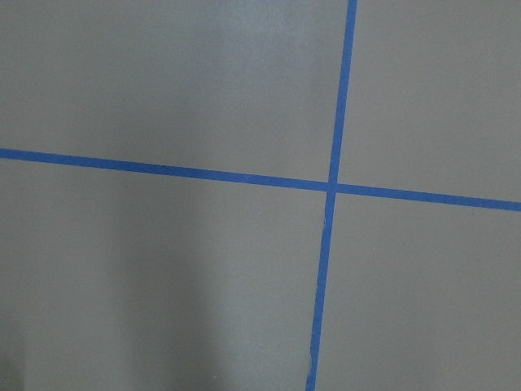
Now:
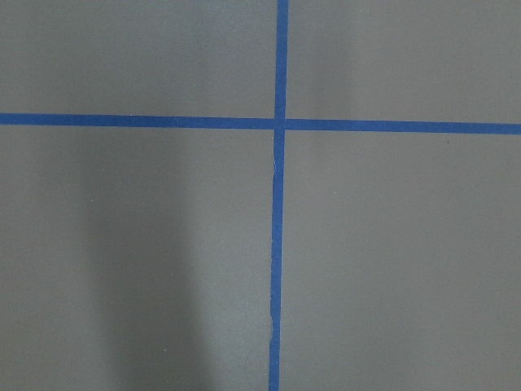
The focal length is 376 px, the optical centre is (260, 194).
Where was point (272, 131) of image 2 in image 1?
[324, 193]
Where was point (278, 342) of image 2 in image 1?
[314, 378]
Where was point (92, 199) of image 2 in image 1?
[167, 238]
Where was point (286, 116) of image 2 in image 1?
[338, 181]
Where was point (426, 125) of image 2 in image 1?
[455, 199]
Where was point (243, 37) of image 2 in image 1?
[308, 114]
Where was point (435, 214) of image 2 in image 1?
[458, 275]
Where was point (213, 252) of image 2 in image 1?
[265, 292]
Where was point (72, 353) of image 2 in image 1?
[132, 372]
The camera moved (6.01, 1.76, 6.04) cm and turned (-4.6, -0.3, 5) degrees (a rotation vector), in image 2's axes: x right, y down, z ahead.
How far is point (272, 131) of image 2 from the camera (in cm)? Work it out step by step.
Same point in image 1: (324, 193)
Lens distortion: small
Without the rotation = (324, 193) rotated by (4.6, 0.3, -5) degrees = (325, 157)
Disparity in x = 325 - 272 = 53 px
Pixels from centre = 325 - 260 = 65 px
Depth = (focal length * move right - pixels from centre * move ahead) / disparity = (376 * 6.01 - 65 * 6.04) / 53 = (2259.76 - 392.6) / 53 = 1867.16 / 53 = 35.2 cm
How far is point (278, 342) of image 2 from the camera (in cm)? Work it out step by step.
Same point in image 1: (314, 378)
Lens distortion: small
Without the rotation = (314, 378) rotated by (4.6, 0.3, -5) degrees = (328, 337)
Disparity in x = 328 - 278 = 50 px
Pixels from centre = 328 - 260 = 68 px
Depth = (focal length * move right - pixels from centre * move ahead) / disparity = (376 * 6.01 - 68 * 6.04) / 50 = (2259.76 - 410.72) / 50 = 1849.04 / 50 = 37.0 cm
